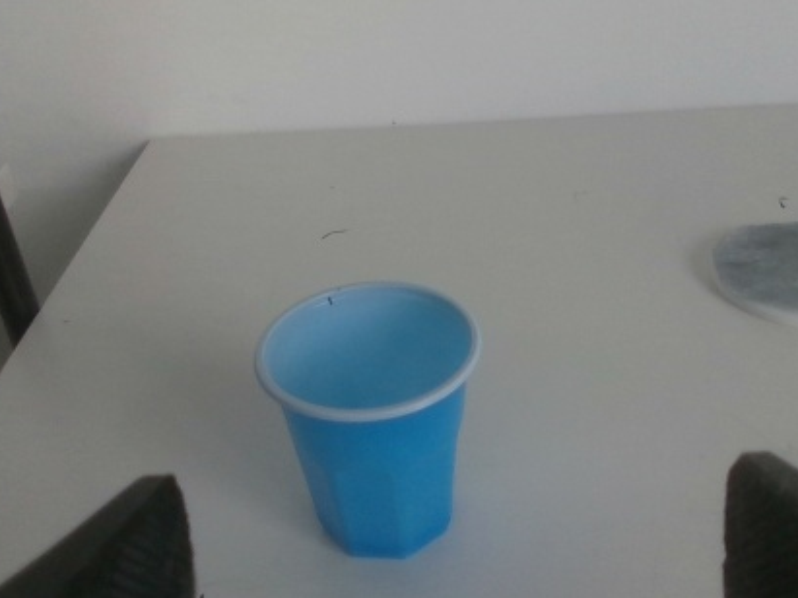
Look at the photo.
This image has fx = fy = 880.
What does the cup seen at (369, 352) measure lengthwise, in meters? Answer in JSON.
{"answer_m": 0.093}
how far away is the cup seen at (369, 352) from the camera in this shot
I need it in meters. Answer in JSON.
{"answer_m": 0.332}
Looking at the cup seen at (369, 352), how wide is it, in meters? Answer in JSON.
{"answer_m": 0.061}
